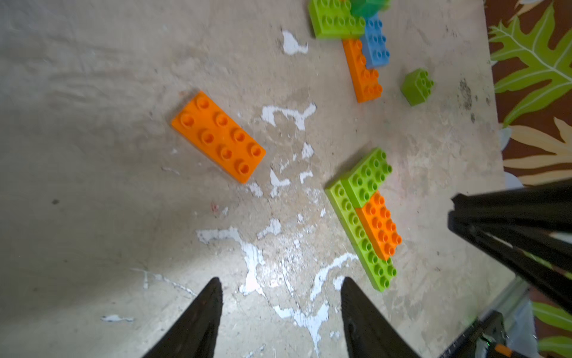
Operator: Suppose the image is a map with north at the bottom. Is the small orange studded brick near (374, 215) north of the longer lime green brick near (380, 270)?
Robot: No.
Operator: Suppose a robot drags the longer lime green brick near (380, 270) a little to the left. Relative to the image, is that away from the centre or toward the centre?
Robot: Toward the centre.
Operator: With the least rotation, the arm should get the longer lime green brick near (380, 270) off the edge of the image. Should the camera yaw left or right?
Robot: Left.
